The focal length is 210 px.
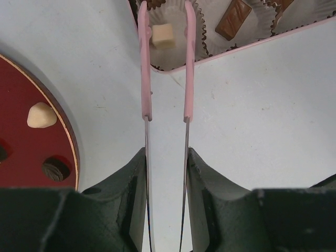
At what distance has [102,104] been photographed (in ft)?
0.824

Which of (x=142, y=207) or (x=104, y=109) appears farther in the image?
(x=104, y=109)

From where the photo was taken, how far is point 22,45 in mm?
234

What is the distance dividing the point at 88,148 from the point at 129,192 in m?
0.212

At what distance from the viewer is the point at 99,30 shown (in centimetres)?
22.7

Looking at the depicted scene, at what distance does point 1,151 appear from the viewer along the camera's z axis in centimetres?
26.5

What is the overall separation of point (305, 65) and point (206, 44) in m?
0.125

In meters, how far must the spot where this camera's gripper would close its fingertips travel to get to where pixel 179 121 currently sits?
0.109

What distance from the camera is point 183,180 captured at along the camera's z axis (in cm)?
27.9

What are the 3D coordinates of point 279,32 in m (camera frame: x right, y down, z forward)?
(0.112, -0.096, 0.206)

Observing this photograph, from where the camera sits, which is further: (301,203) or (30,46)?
(30,46)

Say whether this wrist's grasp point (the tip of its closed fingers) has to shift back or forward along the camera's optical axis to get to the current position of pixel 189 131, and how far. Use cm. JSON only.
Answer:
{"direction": "forward", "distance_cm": 10.9}

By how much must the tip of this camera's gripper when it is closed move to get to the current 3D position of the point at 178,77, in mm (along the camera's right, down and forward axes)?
(12, -76, 90)

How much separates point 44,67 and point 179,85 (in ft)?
0.527

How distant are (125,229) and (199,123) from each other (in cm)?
19.4

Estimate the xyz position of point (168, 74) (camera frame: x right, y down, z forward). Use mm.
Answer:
(-1, -62, 239)

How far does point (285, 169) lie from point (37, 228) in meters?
0.298

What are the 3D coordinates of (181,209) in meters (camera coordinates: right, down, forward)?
(0.016, 0.118, 0.293)

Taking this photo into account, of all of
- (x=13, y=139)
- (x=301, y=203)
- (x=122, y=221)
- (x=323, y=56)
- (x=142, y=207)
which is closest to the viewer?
(x=301, y=203)

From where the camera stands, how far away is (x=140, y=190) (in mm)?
103

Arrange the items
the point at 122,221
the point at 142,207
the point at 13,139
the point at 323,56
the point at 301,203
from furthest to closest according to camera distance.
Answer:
the point at 13,139 > the point at 323,56 > the point at 142,207 > the point at 122,221 > the point at 301,203

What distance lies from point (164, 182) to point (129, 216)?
0.206 metres

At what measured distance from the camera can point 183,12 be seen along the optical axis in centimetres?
20.6

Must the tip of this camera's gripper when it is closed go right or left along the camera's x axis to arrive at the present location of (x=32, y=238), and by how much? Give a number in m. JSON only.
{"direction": "left", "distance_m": 0.019}

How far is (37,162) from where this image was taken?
0.274 meters

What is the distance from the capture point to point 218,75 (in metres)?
0.238

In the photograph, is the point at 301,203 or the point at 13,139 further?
the point at 13,139
